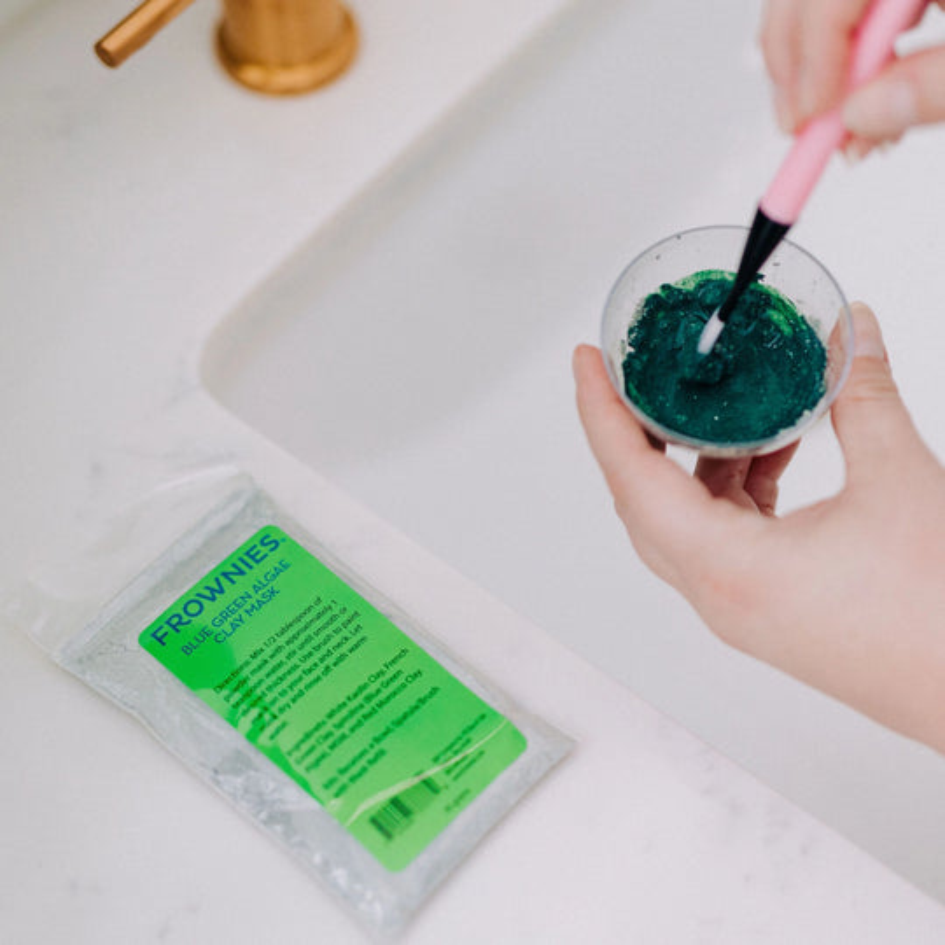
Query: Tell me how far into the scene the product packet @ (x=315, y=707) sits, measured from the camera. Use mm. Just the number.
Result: 450
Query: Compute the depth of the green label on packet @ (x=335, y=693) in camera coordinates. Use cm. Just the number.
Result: 45.3
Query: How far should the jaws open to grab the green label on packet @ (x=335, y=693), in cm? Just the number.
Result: 4.7
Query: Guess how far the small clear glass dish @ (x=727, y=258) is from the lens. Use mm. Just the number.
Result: 487
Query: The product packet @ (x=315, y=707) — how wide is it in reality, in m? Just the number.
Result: 0.066
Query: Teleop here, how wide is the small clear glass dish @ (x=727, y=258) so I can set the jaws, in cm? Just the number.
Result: 6.4
